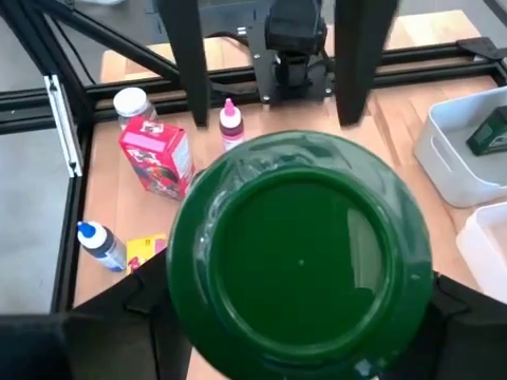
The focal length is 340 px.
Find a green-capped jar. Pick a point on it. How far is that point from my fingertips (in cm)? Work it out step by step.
Where the fingertips would meet: at (278, 246), depth ≈ 10.9 cm
Green-capped jar: at (300, 263), depth ≈ 6.0 cm
Forward = object depth - fingertip depth = 6.0 - 10.9 = -4.9 cm
Right of the fingertips ≈ -0.1 cm
Down from the fingertips ≈ -0.5 cm
Total distance = sqrt(forward^2 + right^2 + down^2) = sqrt((-4.9)^2 + (-0.1)^2 + (-0.5)^2) = 4.9 cm
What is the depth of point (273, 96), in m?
0.580
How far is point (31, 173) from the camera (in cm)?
156.3
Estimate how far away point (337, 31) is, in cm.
12.7
